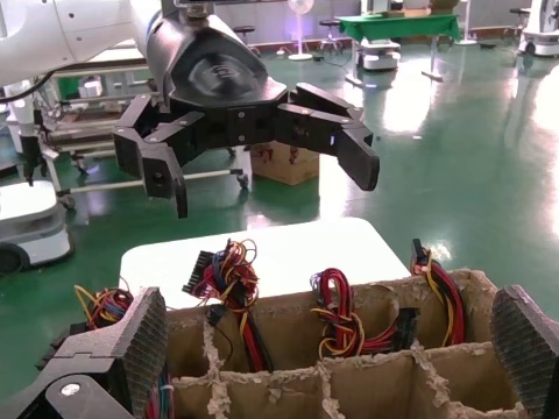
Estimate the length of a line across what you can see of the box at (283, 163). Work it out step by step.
Physical size ≈ 46.5 cm
Edges: (252, 156), (318, 171)
Size in the image = √((318 - 252)² + (171 - 156)²) = 68 px
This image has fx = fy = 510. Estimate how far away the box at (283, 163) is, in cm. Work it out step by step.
Depth = focal length × physical size / size in the image = 510 × 46.5 / 68 = 348.8 cm
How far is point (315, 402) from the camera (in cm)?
46.8
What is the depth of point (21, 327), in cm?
224.8
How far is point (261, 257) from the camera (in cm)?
109.1
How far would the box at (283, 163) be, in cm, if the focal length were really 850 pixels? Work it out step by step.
Depth = focal length × physical size / size in the image = 850 × 46.5 / 68 = 581.2 cm
